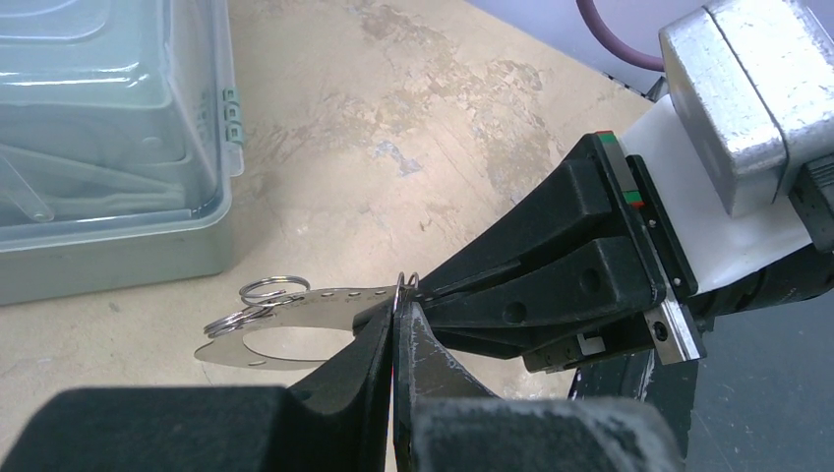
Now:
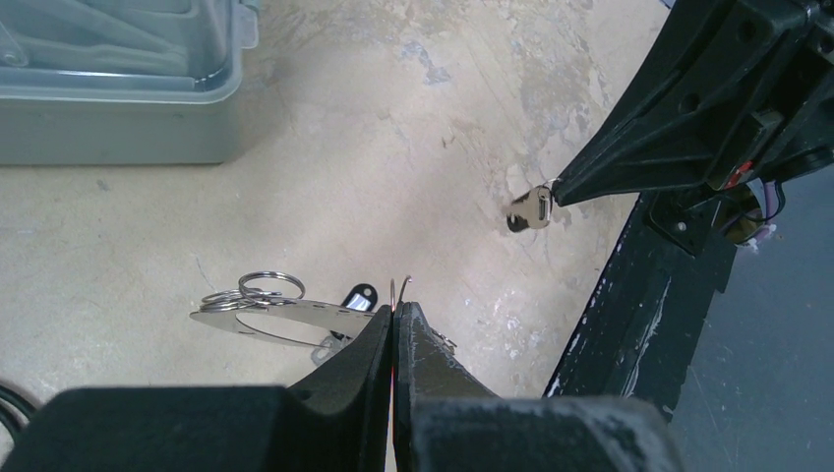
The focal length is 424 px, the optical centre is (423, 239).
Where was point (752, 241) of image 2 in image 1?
hidden
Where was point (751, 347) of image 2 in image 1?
[752, 382]
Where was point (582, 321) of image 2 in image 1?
[577, 377]
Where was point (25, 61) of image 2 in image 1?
[51, 217]
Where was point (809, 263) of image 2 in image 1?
hidden
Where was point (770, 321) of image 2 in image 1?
[765, 353]
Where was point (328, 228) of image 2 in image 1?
hidden
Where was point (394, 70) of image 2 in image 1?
[370, 168]
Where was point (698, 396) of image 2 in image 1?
[708, 441]
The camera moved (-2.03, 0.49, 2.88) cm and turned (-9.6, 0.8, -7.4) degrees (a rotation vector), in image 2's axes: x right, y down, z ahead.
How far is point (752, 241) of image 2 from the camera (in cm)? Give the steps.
In image 1: hidden, so can't triangulate
Estimated depth ~ 47.0 cm
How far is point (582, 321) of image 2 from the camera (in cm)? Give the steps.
In image 1: (577, 377)
Lens distortion: small
Corrected for the turn = (577, 377) rotated by (9.6, -0.8, 7.4) degrees = (550, 319)
Parallax in x = 550 - 582 = -32 px
Pixels from centre = 550 - 423 = 127 px
Depth = (focal length * move right - pixels from centre * move ahead) / parallax = (424 * (-2.03) - 127 * 2.88) / (-32) = (-860.72 - 365.76) / (-32) = -1226.48 / (-32) = 38.3 cm
